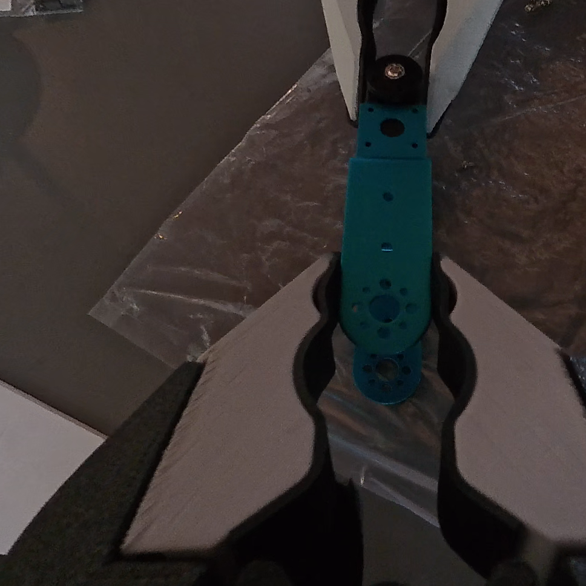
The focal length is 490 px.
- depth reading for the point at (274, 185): 22.0 cm
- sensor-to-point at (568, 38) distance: 22.3 cm
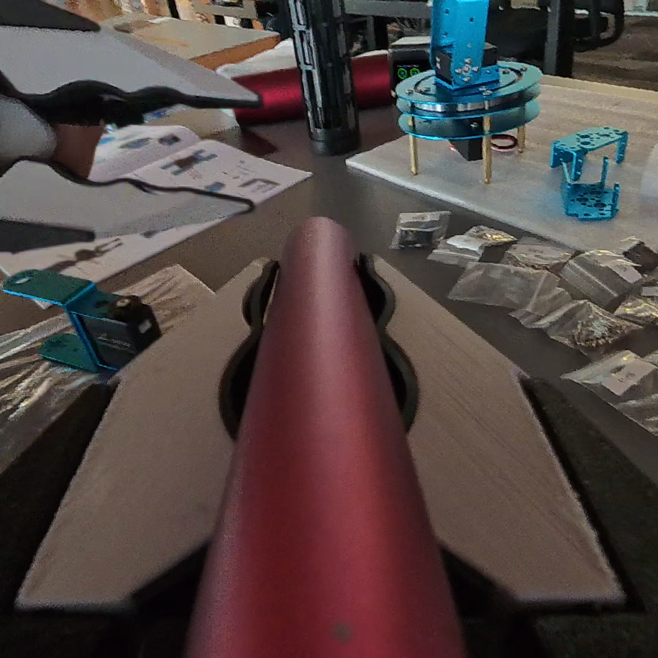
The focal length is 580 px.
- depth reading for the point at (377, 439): 6.7 cm
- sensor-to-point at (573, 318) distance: 33.7 cm
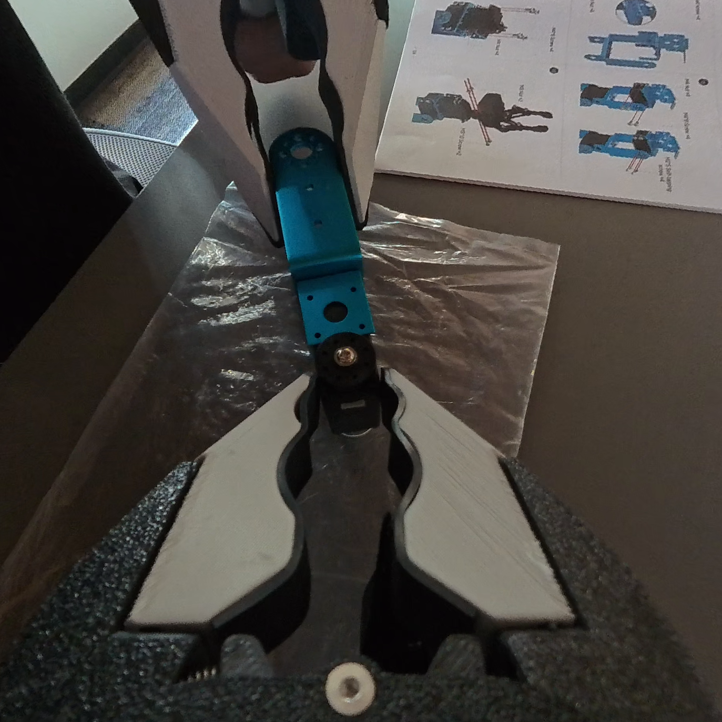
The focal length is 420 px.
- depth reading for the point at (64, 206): 24.9 cm
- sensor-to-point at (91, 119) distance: 154.0 cm
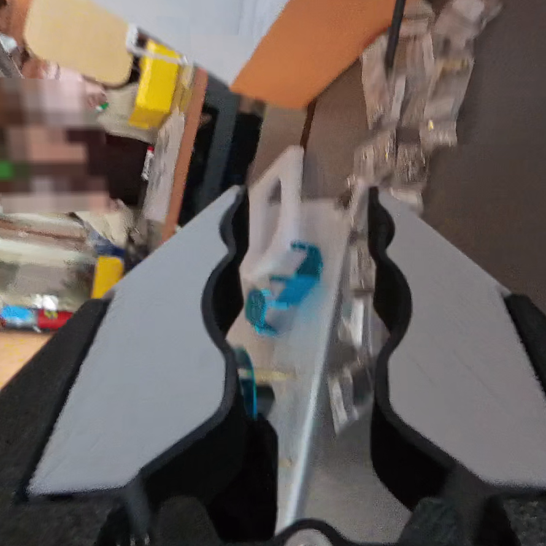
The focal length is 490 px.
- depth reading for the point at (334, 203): 42.9 cm
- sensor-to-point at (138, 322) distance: 9.0 cm
